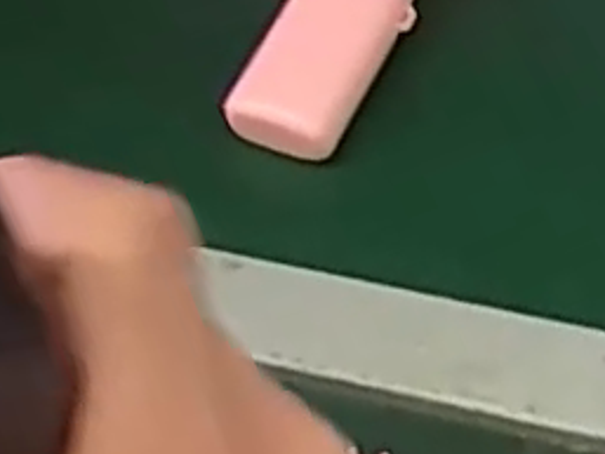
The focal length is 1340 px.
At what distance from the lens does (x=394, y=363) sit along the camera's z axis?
0.462 metres

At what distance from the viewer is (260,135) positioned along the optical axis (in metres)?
0.525

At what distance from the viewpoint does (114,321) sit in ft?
0.576

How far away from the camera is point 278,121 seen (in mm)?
514

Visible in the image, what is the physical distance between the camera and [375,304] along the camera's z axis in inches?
18.61

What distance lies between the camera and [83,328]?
0.176 m

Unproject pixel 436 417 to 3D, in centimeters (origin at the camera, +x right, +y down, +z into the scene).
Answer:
(4.5, 6.3, 45.0)

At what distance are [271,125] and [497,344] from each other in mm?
125

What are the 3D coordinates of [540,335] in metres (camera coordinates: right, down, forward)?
(0.082, 0.038, 0.458)

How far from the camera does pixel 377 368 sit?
46.2cm

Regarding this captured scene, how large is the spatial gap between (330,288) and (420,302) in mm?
33

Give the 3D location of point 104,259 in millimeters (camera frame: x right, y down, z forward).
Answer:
(-25, 4, 179)

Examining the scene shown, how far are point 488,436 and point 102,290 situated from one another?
285 mm

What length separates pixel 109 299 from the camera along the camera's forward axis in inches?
6.96

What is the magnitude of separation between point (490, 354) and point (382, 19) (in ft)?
0.487

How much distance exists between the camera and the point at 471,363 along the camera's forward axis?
1.503ft
